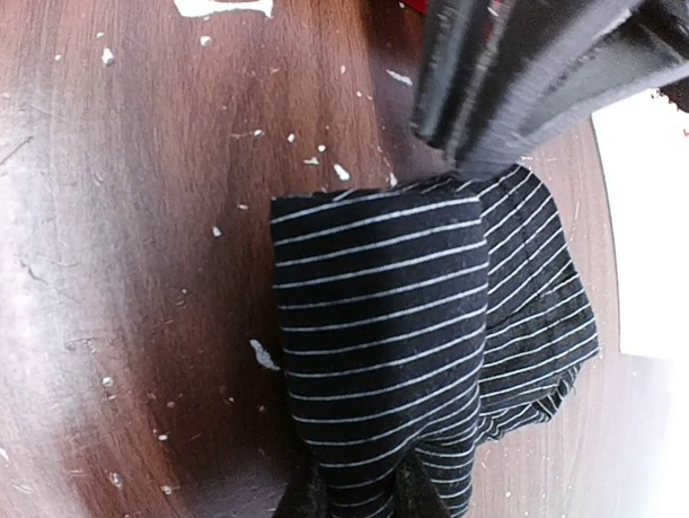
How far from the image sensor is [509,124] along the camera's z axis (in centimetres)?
6.7

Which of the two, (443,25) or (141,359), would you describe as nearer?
(443,25)

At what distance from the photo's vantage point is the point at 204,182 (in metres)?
0.093

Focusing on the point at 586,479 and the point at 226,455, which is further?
the point at 586,479

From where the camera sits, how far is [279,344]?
0.340 feet

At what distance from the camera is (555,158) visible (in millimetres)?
183

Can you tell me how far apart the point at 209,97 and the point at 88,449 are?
0.098 metres

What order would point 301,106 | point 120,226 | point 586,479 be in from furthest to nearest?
point 586,479 > point 301,106 > point 120,226

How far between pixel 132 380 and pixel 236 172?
0.198 feet

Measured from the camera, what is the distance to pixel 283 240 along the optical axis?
7.3cm

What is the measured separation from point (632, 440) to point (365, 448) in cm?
38.0

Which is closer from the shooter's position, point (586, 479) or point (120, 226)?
point (120, 226)

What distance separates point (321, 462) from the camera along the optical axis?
6.8 centimetres

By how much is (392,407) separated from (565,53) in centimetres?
7.1

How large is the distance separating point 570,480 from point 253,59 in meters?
0.293

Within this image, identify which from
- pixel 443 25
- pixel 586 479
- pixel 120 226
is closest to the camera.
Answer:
pixel 443 25

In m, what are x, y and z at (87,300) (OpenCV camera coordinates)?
(-0.062, 0.010, 0.078)

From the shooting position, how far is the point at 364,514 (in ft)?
0.211

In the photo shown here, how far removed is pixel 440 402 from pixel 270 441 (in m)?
0.054

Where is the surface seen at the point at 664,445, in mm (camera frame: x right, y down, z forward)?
(499, 297, 405)

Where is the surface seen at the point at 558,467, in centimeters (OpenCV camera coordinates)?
(13.1, 13.0, 18.8)

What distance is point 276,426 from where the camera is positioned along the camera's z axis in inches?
4.02

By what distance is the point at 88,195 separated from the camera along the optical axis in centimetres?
7.8
